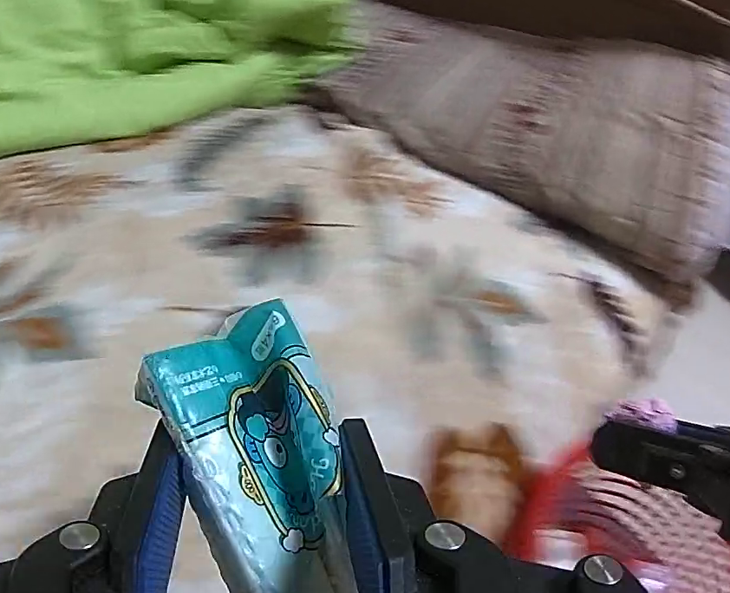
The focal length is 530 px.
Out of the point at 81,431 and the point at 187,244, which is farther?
the point at 187,244

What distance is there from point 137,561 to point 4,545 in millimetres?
184

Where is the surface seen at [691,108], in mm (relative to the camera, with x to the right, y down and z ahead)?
(417, -225, 545)

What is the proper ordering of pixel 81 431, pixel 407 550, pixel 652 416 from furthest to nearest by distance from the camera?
pixel 81 431, pixel 652 416, pixel 407 550

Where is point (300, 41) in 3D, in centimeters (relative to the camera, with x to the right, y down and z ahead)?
(-8.1, -36.6, 70.1)

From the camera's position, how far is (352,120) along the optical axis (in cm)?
69.8

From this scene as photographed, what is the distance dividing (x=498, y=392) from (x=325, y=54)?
1.845 ft

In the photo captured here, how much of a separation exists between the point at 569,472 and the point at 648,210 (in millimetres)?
357

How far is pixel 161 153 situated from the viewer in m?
0.54

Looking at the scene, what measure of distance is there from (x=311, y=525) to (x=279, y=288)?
30.0 cm

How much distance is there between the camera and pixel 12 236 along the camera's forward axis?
1.194 ft

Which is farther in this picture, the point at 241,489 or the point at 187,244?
the point at 187,244

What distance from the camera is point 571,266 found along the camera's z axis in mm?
531

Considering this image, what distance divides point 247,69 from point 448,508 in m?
0.60

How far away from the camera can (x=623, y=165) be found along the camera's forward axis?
1.838 feet

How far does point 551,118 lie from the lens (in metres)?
0.62

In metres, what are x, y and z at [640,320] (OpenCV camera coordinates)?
(0.294, 0.024, 0.512)

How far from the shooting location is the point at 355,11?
0.83 m

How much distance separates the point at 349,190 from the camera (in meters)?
0.55

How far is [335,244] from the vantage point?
467 mm

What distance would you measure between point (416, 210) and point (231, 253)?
0.21 meters

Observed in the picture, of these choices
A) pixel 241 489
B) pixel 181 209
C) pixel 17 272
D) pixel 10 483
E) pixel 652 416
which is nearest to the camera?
pixel 241 489
